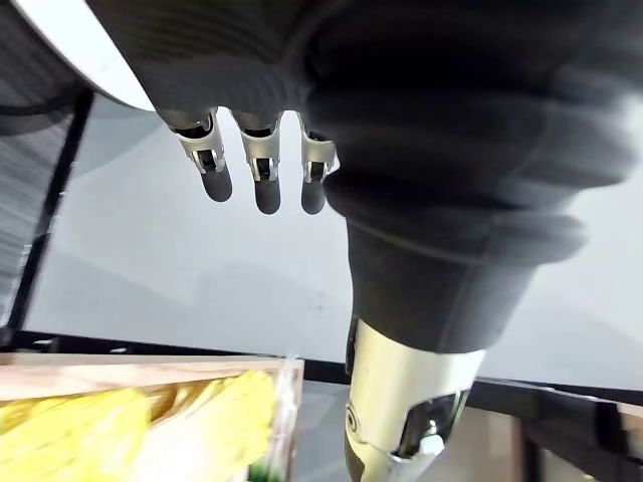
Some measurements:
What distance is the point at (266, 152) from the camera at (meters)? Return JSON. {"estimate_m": 0.159}
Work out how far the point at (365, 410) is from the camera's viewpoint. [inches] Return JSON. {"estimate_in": 3.7}
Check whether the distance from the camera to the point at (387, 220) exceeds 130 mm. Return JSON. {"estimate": false}
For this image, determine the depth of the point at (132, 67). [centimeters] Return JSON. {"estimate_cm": 7.6}
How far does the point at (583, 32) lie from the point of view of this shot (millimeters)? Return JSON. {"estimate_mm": 42}
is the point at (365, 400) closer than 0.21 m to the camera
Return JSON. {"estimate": true}
